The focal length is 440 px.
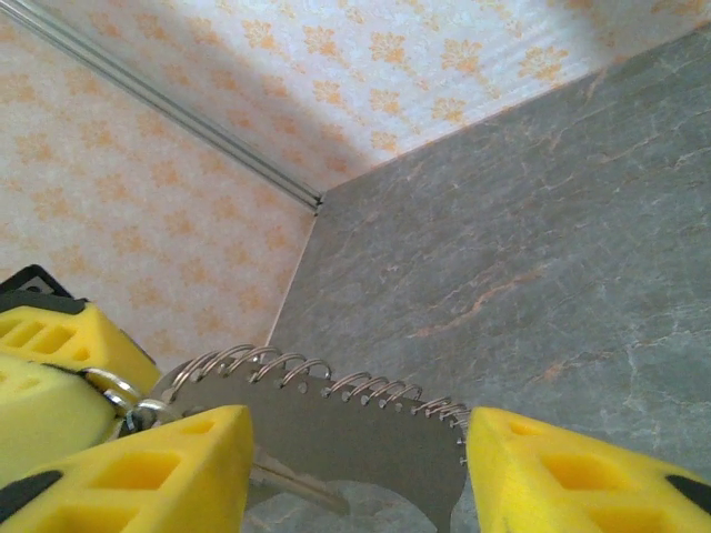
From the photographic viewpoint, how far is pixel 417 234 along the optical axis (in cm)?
60.0

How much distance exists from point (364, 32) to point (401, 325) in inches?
14.63

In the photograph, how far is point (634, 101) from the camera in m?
0.424

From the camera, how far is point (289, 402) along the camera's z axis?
128mm

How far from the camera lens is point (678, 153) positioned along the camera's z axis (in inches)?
14.46

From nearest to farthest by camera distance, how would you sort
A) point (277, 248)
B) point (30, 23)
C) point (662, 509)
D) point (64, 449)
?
1. point (662, 509)
2. point (64, 449)
3. point (30, 23)
4. point (277, 248)

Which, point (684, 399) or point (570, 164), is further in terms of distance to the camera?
point (570, 164)

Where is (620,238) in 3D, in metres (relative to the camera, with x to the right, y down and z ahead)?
(0.225, -0.021, 0.372)

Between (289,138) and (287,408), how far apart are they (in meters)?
0.747

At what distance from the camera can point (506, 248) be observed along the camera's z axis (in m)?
0.466

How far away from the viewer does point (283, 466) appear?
0.411ft

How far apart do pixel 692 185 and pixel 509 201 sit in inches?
6.99

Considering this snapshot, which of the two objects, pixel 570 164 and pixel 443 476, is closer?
pixel 443 476

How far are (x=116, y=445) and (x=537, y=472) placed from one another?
0.067m

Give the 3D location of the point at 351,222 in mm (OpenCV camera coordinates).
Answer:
(-15, -70, 762)

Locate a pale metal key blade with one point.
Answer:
[298, 489]

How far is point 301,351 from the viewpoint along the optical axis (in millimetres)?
688

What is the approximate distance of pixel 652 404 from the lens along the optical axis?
0.976 ft
